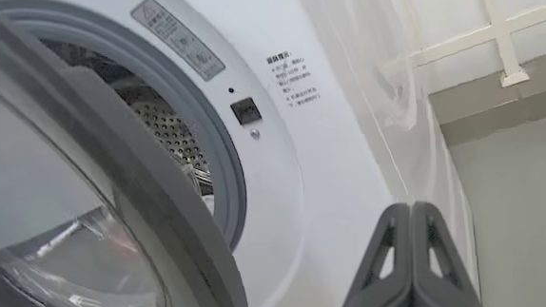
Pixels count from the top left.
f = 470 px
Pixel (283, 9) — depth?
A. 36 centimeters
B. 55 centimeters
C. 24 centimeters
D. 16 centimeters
A.
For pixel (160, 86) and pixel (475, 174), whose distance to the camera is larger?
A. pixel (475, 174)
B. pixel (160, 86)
A.
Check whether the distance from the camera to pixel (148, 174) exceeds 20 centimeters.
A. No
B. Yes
B.
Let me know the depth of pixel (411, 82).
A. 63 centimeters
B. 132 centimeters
A.
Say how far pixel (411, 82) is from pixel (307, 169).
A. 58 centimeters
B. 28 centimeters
B.
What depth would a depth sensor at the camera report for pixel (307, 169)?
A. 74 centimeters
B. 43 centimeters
B.
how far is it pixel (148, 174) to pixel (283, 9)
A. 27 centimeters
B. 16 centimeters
B.
